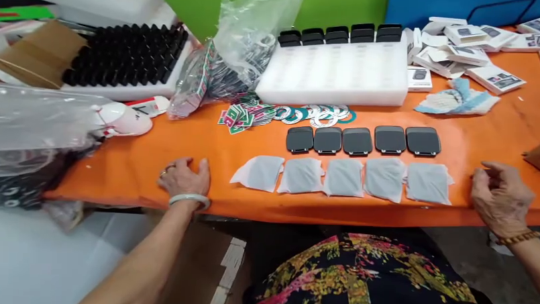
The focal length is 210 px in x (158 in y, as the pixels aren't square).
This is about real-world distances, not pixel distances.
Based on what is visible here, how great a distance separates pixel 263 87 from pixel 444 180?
460 mm

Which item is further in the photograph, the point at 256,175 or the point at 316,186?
the point at 256,175

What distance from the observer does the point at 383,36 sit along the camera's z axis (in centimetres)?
45.3

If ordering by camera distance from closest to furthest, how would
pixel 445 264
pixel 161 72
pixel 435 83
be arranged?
1. pixel 445 264
2. pixel 435 83
3. pixel 161 72

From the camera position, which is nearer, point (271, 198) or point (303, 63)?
point (271, 198)

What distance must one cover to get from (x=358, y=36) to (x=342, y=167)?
1.455 feet

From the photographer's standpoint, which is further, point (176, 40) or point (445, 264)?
point (176, 40)

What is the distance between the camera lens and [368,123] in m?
0.428

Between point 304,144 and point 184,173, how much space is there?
0.254m

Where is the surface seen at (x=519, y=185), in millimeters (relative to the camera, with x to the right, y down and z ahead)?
(341, 64, 232)

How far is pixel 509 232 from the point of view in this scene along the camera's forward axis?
0.244 metres

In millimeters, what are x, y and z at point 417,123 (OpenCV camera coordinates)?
(314, -79, 393)

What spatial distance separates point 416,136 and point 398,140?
38 millimetres

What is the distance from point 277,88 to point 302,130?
0.151m

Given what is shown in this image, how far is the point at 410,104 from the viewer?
0.425 m

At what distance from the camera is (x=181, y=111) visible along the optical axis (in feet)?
1.984

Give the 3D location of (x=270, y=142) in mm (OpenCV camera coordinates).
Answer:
(5, -28, 487)

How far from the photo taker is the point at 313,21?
0.556 meters

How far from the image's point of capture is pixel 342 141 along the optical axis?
0.425 m

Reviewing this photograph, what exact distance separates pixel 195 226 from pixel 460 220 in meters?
0.721

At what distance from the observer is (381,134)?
1.335 feet

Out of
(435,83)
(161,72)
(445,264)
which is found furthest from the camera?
(161,72)

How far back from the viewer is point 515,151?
30.2 cm
